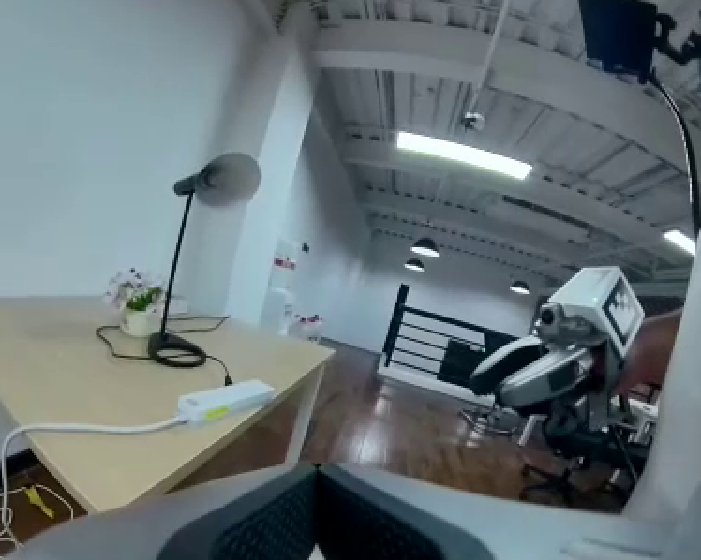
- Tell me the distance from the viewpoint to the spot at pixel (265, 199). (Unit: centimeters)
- 165.5 cm
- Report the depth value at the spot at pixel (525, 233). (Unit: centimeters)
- 388.4 cm
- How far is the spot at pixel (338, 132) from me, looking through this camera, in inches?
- 118.0 in
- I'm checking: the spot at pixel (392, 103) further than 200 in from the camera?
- No
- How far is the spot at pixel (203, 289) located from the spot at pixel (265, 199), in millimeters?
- 658 mm
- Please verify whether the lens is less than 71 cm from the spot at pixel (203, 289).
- No
